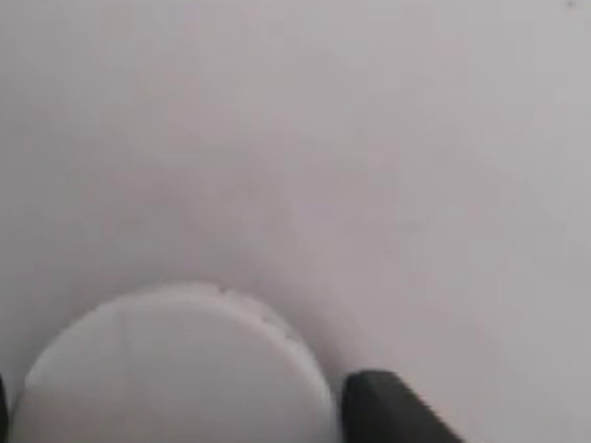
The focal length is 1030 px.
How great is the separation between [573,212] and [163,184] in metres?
0.05

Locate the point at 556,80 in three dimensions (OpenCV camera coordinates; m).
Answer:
(0.033, -0.018, 0.136)

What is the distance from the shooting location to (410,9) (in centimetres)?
13.5

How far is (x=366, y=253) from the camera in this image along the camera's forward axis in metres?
0.14

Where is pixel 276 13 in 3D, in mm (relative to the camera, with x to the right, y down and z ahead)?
(-2, -27, 134)

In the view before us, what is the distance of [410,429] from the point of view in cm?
10.4

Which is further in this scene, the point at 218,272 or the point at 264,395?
the point at 218,272

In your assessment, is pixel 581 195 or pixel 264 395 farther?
pixel 581 195

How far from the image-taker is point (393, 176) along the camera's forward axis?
13.6cm

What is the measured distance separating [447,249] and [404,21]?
0.03 metres

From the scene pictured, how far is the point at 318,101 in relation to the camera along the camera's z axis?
135 millimetres

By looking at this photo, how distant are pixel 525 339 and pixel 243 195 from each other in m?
0.04

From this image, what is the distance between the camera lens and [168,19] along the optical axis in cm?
13.5

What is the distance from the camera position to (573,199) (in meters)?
0.14

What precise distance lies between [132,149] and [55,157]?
11 millimetres

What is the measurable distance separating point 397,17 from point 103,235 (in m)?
0.05

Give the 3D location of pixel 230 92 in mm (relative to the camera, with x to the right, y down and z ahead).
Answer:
(-8, -17, 135)

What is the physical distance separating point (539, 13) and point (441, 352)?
0.04m

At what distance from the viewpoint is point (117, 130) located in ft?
0.45

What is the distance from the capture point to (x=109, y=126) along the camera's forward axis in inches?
5.35
